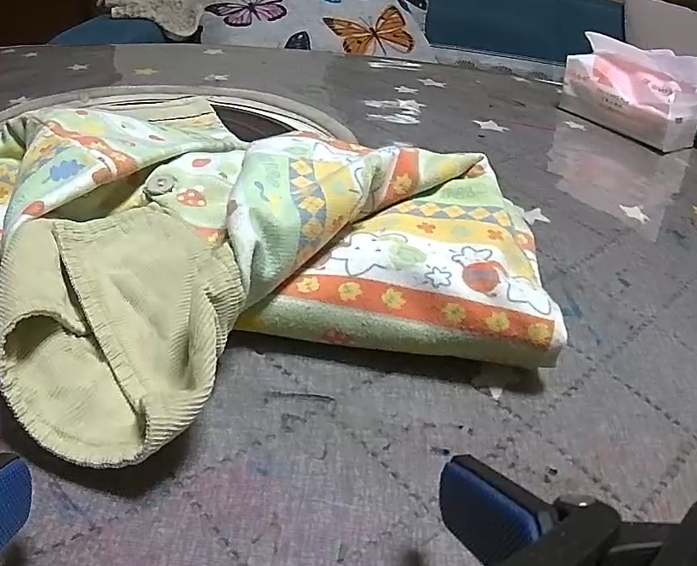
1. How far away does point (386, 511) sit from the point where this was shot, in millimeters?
180
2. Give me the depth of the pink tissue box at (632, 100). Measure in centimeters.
52.1
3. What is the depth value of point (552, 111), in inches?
22.7
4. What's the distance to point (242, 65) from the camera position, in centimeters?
60.8
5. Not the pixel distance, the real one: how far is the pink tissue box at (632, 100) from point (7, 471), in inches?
22.4
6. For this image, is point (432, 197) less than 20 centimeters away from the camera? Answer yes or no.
no
